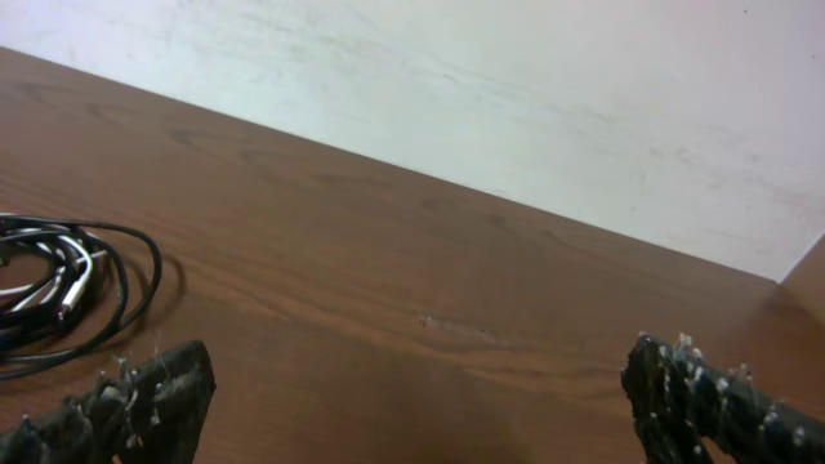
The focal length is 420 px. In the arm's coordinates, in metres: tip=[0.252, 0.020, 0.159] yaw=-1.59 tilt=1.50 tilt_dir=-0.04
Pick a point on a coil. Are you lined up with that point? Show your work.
Coil: at (58, 290)
Going straight down, the gripper lands: below the picture
Gap right in the picture ≈ -0.203 m
Gap up in the picture ≈ 0.149 m
Picture right, in the arm's axes = (cos(yaw), sin(yaw)) = (cos(-1.59), sin(-1.59)) = (-0.019, -1.000)
Picture up, in the arm's axes = (-sin(yaw), cos(yaw)) = (1.000, -0.019)
Move = gap right * picture right + gap up * picture up = -0.203 * (-0.019, -1.000) + 0.149 * (1.000, -0.019) = (0.153, 0.200) m
Goal = tip + move = (0.252, 0.020) + (0.153, 0.200) = (0.405, 0.220) m
Length of the move = sqrt(0.153^2 + 0.200^2) = 0.252 m
Lined up (within 0.02 m)? 0.252 >= 0.02, so no
